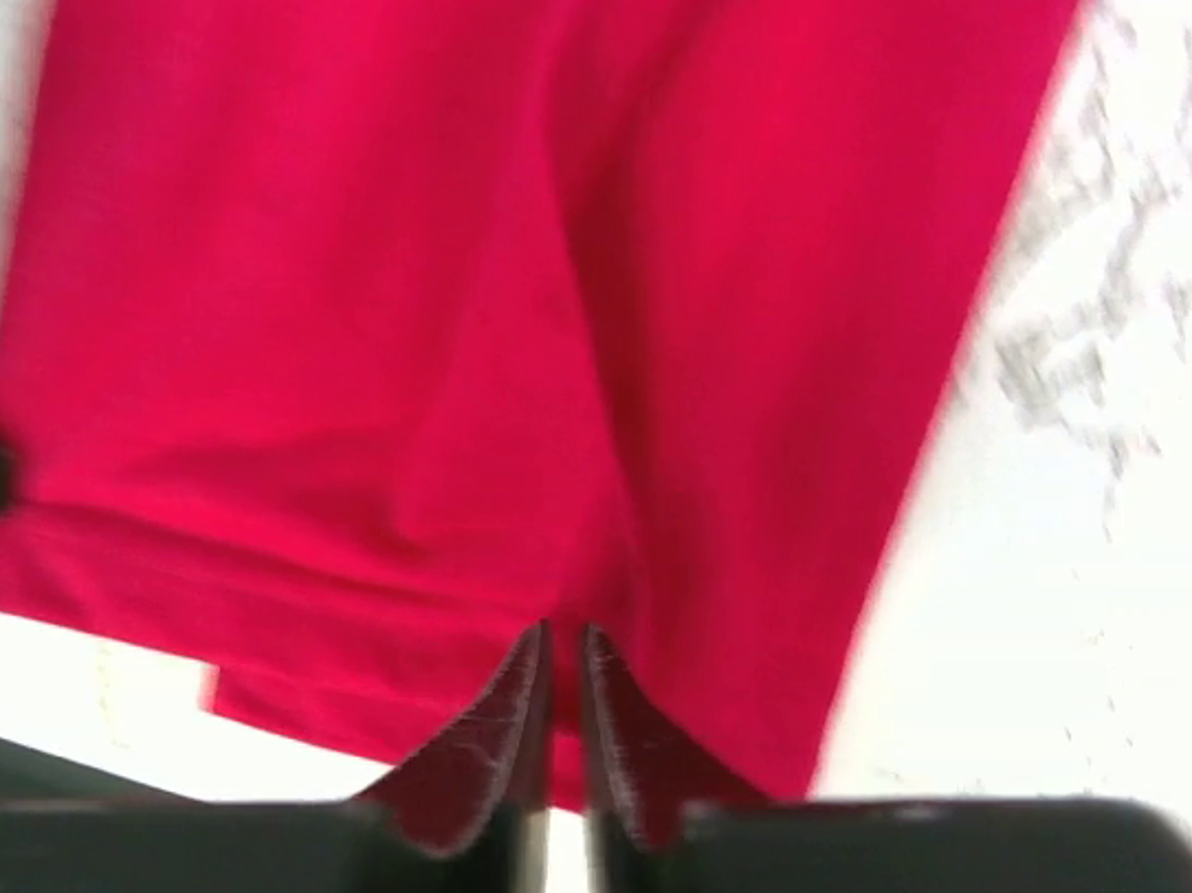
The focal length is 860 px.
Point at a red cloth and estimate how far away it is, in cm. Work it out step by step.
Location: (438, 324)
Endpoints: (16, 241), (929, 419)
Apparent size = sqrt((929 - 16)**2 + (419 - 241)**2) = 930 px
Real size ~ 17.8 cm
Depth = focal length * real size / apparent size = 860 * 17.8 / 930 = 16.5 cm
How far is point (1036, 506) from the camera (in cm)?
16.6
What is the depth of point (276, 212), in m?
0.16
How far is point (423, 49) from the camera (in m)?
0.15
